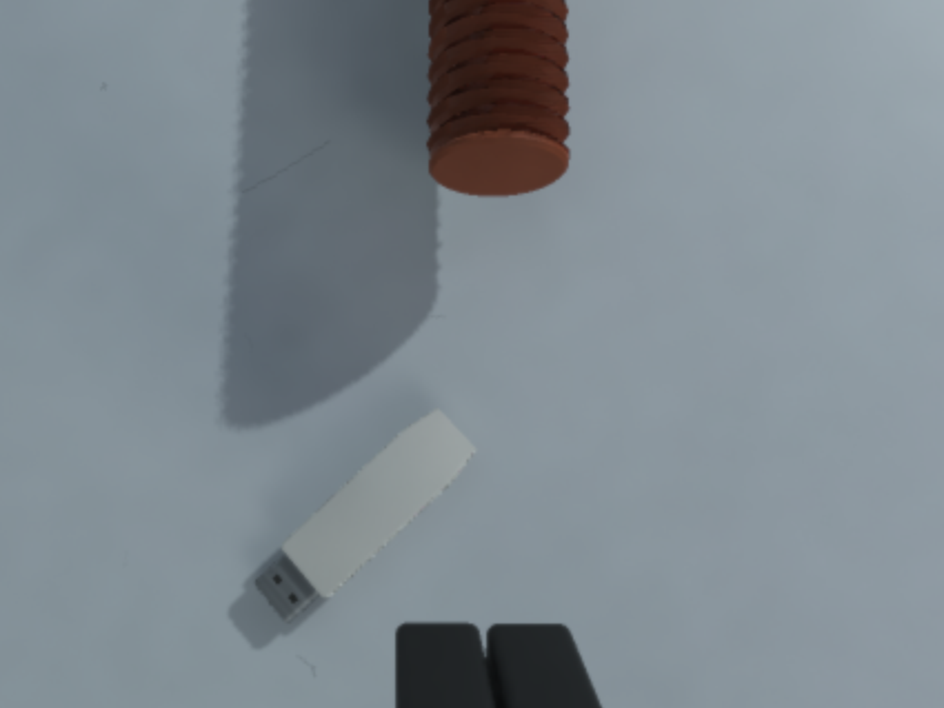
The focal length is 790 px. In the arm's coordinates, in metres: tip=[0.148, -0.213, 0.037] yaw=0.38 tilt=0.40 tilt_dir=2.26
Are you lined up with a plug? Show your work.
Plug: pixel (365, 513)
Spot straight below the gripper: (484, 634)
Error right in the picture ≈ -0.017 m
Error up in the picture ≈ 0.017 m
Picture right, in the arm's axes = (cos(yaw), sin(yaw)) = (cos(0.38), sin(0.38)) = (0.929, 0.371)
Picture up, in the arm's axes = (-sin(yaw), cos(yaw)) = (-0.371, 0.929)
Move = error right × picture right + error up × picture up = -0.017 × (0.929, 0.371) + 0.017 × (-0.371, 0.929) = (-0.022, 0.009) m
New position = tip + move = (0.148, -0.213) + (-0.022, 0.009) = (0.126, -0.204) m
Length of the move = √((-0.022)² + 0.009²) = 0.024 m
Lined up (within 0.02 m)? 0.024 ≥ 0.02, so no
